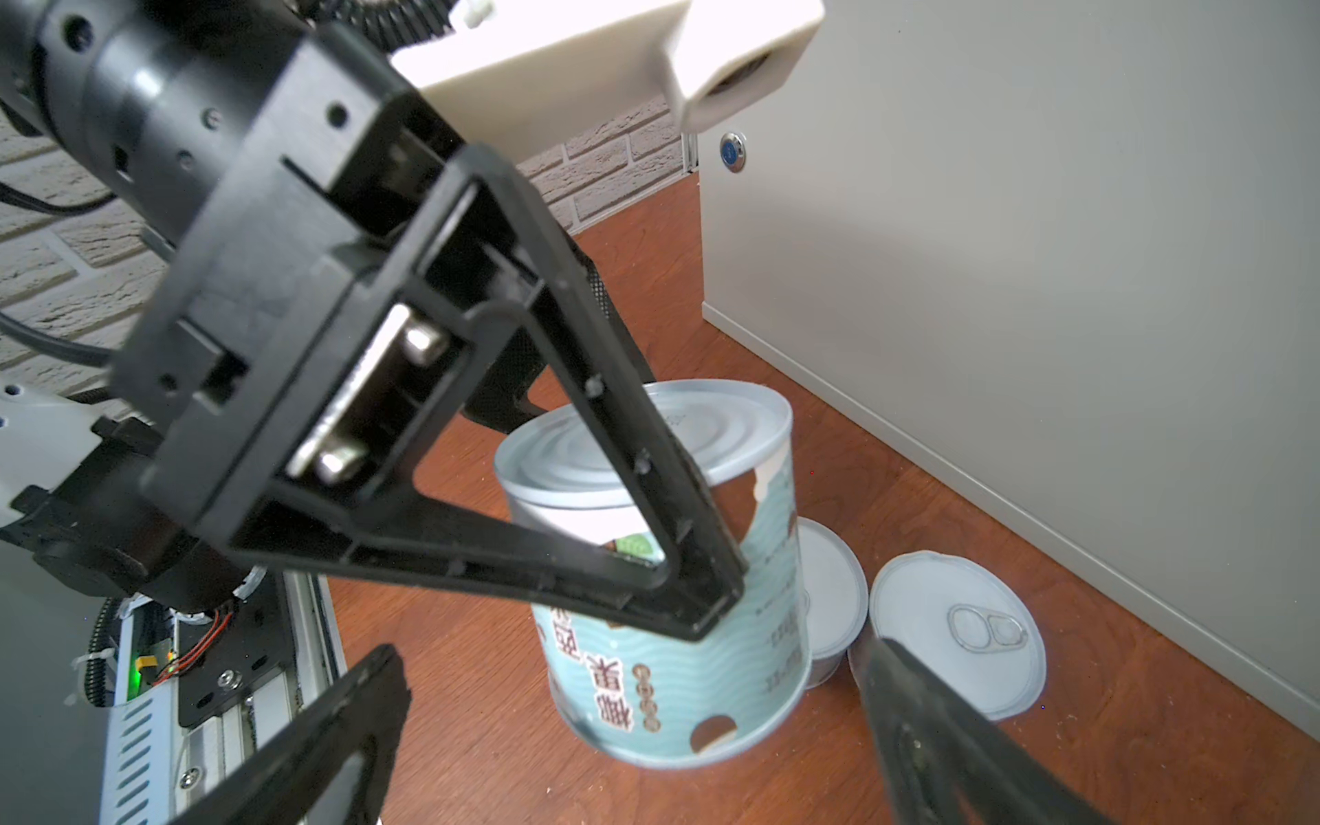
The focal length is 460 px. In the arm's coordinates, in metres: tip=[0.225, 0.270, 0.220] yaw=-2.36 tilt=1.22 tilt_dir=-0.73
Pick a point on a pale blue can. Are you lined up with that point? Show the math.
Pale blue can: pixel (702, 684)
Spot straight below the gripper: (627, 667)
Gap right in the image ≈ 0.014 m
Gap up in the image ≈ -0.003 m
Image right, in the arm's axes = (cos(yaw), sin(yaw)) = (cos(-2.36), sin(-2.36)) = (-0.710, -0.704)
Image up, in the arm's axes = (-sin(yaw), cos(yaw)) = (0.704, -0.710)
Move = gap right × image right + gap up × image up = 0.014 × (-0.710, -0.704) + (-0.003) × (0.704, -0.710) = (-0.012, -0.008) m
Target = tip + move = (0.225, 0.270) + (-0.012, -0.008) = (0.213, 0.262) m
Distance to move = √((-0.012)² + (-0.008)²) = 0.014 m
Lined up (within 0.02 m)? 0.014 < 0.02, so yes
